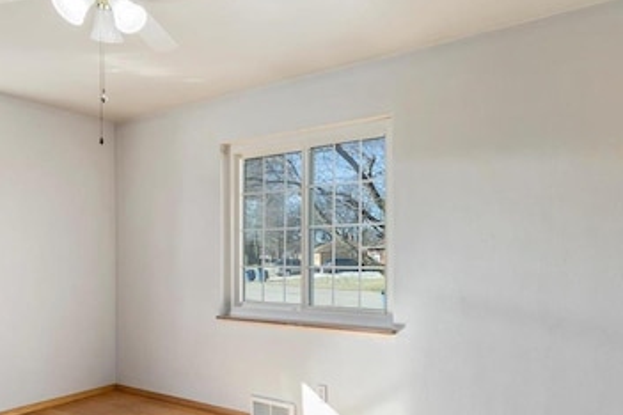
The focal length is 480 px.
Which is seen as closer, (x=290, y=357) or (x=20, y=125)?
(x=290, y=357)

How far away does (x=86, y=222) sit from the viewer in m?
4.55

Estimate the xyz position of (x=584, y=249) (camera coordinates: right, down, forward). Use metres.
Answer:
(1.42, 0.22, 2.34)

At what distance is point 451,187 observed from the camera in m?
2.82

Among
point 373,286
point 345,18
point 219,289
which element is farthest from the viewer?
point 219,289

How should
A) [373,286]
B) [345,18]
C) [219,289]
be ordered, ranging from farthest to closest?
[219,289]
[373,286]
[345,18]

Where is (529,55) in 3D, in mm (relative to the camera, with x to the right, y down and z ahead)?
(1207, -820, 2613)

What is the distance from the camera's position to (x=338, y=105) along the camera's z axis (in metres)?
3.38

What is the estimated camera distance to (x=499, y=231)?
2615 mm

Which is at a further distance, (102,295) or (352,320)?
(102,295)

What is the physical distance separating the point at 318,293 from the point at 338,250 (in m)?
0.38

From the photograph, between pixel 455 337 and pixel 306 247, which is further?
pixel 306 247

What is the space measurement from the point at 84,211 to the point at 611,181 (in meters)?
4.20

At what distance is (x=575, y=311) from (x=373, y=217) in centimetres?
139

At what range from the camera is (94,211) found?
4634 mm

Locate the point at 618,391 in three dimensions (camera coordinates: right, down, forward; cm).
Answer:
(154, 92, 218)

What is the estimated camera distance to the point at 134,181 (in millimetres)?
4666

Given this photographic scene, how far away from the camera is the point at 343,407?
3136mm

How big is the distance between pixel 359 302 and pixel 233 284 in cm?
122

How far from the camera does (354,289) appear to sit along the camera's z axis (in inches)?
131

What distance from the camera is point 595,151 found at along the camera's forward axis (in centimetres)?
236

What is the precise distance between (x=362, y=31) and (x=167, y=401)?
339cm

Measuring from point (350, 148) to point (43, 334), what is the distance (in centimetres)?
302
